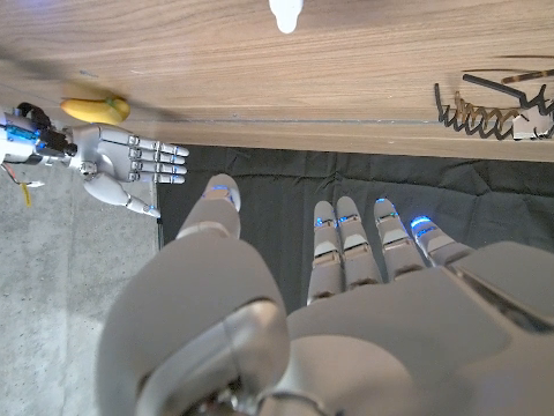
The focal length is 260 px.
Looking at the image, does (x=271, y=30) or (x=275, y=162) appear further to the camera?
(x=275, y=162)

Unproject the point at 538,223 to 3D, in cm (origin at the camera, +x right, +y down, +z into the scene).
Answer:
(67.8, 3.7, 61.8)

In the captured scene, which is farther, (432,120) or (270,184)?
(270,184)

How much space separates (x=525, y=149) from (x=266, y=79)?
534 millimetres

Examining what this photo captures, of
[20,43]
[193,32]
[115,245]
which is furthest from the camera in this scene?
[115,245]

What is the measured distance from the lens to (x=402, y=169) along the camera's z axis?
0.736 metres

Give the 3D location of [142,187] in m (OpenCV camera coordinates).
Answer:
(-0.561, -0.075, 1.122)

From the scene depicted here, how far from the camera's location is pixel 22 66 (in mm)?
429

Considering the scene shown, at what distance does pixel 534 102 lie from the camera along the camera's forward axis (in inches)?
9.44

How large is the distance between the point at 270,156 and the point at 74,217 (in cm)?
67.5

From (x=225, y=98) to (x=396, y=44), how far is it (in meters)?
0.285

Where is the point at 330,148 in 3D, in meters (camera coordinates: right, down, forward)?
(0.149, -0.148, 0.699)

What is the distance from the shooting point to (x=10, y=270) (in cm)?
75.7

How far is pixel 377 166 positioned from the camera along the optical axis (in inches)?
30.03

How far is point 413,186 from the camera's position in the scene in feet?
2.394

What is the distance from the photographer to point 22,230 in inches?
30.49

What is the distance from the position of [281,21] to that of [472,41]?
169 mm

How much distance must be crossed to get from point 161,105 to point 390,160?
608 mm

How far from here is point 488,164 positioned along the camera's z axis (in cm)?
64.5

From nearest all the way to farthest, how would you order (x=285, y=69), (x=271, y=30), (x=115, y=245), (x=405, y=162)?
(x=271, y=30)
(x=285, y=69)
(x=405, y=162)
(x=115, y=245)

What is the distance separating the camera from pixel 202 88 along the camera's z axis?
0.413m

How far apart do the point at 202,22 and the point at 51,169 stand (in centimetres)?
83.1

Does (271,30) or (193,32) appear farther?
(193,32)
